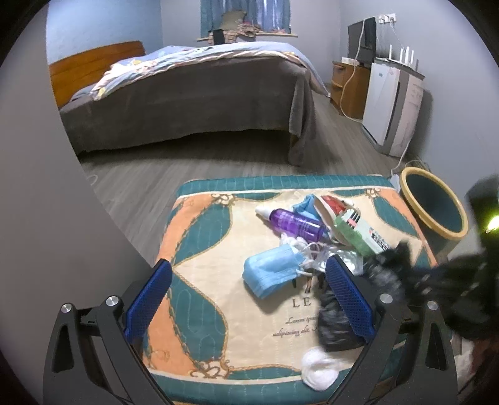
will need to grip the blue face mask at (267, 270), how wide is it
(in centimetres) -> About 5.1 centimetres
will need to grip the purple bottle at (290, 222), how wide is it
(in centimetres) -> About 3.4 centimetres
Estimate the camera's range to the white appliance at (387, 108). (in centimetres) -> About 81.4 centimetres
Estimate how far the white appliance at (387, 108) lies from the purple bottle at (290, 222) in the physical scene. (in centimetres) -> About 109.1 centimetres
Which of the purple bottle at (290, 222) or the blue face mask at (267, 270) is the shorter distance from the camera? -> The blue face mask
